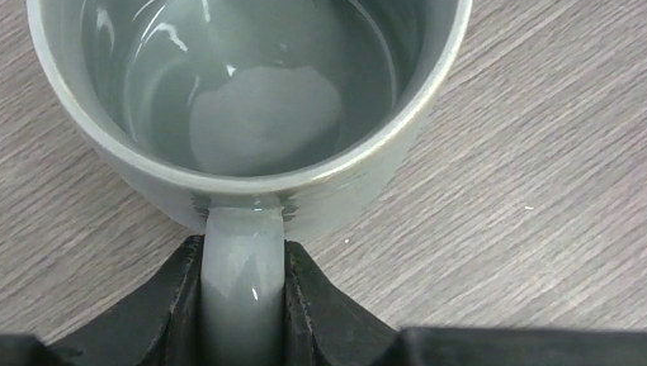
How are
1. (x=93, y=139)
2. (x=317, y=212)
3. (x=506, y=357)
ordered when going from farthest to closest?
(x=317, y=212) > (x=93, y=139) > (x=506, y=357)

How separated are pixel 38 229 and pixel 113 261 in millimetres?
31

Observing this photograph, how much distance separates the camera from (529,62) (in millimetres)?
222

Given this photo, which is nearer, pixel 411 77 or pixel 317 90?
pixel 411 77

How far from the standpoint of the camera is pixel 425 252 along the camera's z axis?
0.209 m

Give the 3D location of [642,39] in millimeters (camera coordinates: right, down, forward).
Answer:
(122, -55, 228)

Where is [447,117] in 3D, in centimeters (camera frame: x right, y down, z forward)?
(4.6, -2.5, 21.6)

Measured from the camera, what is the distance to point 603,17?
0.227m

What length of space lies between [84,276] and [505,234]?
0.515 feet

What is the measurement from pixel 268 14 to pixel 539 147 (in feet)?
0.389

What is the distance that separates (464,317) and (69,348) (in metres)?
0.164

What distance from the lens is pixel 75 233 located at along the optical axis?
0.634ft

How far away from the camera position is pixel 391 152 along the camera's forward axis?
119 millimetres

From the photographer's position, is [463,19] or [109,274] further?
[109,274]

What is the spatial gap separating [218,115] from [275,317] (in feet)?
0.231

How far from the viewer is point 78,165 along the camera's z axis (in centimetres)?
19.6

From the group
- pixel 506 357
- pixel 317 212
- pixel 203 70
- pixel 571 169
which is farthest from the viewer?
pixel 571 169

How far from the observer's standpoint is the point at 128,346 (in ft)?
0.244

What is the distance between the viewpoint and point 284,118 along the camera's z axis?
160 millimetres

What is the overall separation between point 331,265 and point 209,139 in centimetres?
7.3

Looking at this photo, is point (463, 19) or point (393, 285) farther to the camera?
point (393, 285)

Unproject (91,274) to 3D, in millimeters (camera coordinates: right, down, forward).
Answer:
(-85, 34, 193)

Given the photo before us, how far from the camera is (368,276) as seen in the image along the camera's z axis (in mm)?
206
